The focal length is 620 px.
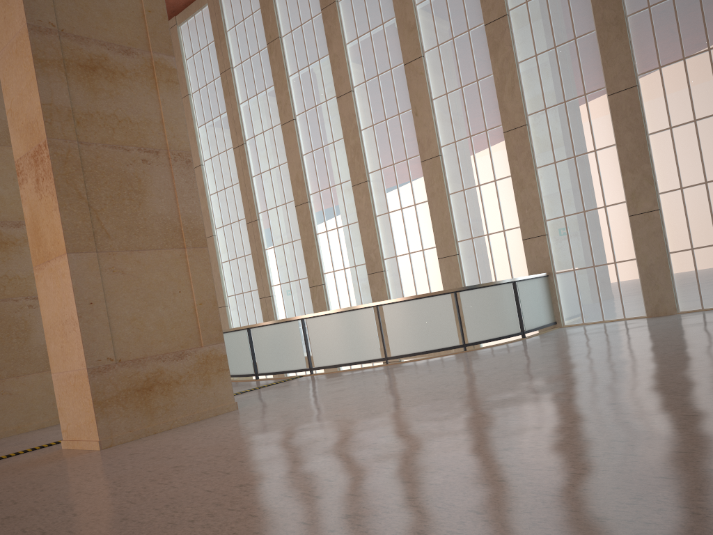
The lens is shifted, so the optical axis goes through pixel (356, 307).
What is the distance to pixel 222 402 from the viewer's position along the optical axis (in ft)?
42.3

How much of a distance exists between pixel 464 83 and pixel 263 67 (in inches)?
401

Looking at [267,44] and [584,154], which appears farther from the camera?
[267,44]

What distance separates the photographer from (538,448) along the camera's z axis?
6033 millimetres

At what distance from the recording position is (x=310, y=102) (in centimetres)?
2521

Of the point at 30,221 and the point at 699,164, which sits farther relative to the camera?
the point at 699,164

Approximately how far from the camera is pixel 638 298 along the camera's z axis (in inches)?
702

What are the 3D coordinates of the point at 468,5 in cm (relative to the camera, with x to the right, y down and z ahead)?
(367, -993, 2026)

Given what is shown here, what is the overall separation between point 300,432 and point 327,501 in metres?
3.63

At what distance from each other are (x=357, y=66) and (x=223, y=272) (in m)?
11.9

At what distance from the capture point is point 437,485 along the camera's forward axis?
5445mm

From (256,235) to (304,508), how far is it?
924 inches

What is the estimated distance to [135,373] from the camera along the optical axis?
37.9 feet

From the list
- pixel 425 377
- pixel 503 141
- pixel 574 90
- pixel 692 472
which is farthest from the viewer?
pixel 503 141

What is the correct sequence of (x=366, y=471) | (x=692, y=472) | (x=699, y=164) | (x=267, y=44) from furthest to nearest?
(x=267, y=44)
(x=699, y=164)
(x=366, y=471)
(x=692, y=472)

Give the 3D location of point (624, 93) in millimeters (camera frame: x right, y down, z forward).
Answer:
(7535, -6026, 17341)

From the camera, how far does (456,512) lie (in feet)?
15.4

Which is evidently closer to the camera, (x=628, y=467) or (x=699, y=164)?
(x=628, y=467)

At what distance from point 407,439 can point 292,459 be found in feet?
4.63

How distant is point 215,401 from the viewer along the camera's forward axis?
41.9 feet

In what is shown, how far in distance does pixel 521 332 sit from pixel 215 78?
19.7 m

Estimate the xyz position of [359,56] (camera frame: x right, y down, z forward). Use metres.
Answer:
(0.12, -9.54, 23.35)

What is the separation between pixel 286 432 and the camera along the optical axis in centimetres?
939
